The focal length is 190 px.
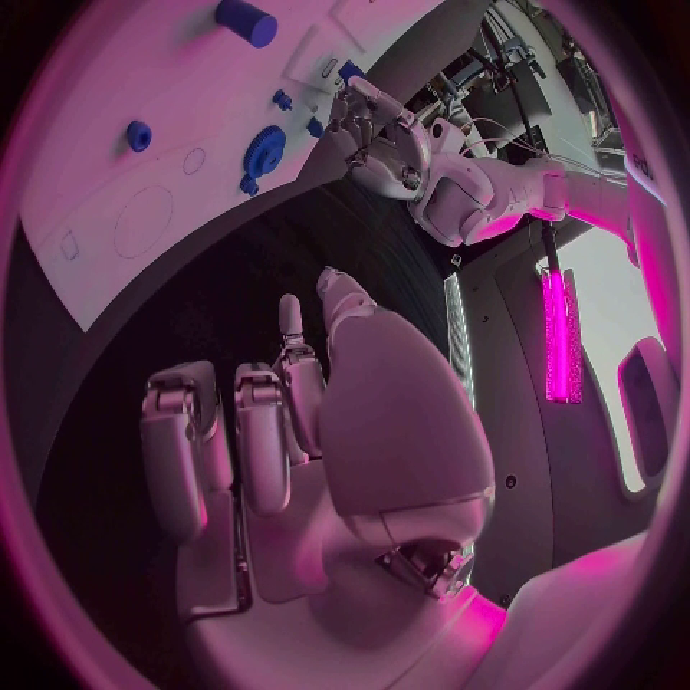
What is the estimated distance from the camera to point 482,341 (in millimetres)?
1554

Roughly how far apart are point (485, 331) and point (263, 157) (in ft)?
6.767

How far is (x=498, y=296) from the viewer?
64.65 inches

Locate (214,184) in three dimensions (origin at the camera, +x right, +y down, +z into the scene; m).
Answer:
(-0.140, -0.144, 0.160)

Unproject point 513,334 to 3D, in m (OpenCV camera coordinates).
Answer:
(1.537, -0.077, 1.306)

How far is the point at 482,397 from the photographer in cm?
128.5

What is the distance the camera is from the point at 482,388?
132.2 cm

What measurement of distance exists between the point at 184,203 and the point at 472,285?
2677 millimetres

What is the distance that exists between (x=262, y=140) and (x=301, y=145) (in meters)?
0.120

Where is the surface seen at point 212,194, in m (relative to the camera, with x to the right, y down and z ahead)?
(-0.148, -0.139, 0.168)

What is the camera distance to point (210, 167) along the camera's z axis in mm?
136

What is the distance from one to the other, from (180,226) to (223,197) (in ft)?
0.213

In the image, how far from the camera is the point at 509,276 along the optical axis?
1.624 m

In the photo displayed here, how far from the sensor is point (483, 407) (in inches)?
48.45

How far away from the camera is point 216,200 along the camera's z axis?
0.183 meters

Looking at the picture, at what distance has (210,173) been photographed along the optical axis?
0.465 ft

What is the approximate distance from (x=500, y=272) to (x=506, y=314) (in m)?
0.598
